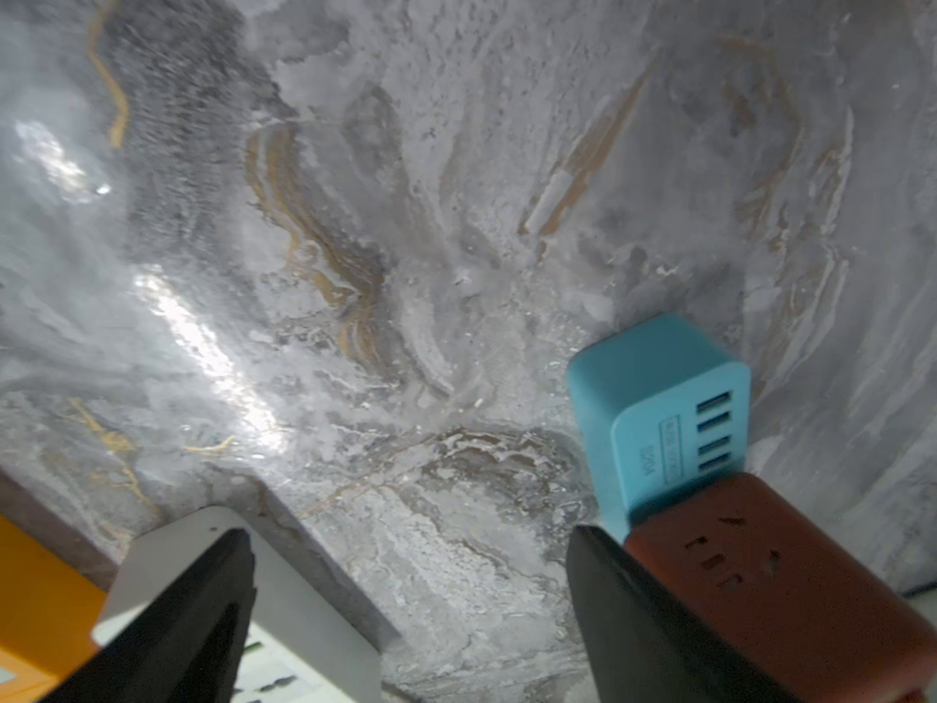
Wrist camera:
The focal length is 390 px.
Input: If a scanner read the photo column by column starting from the right, which would it reach first: the white casing seen at 312,648 or the red-brown cube adapter seen at 734,550?
Output: the red-brown cube adapter
Input: To stop the white casing seen at 312,648 from being pushed sideways into the red-brown cube adapter seen at 734,550, which side of the white casing seen at 312,648 should a stopper go on, right or left, as the camera sees it?
Output: right
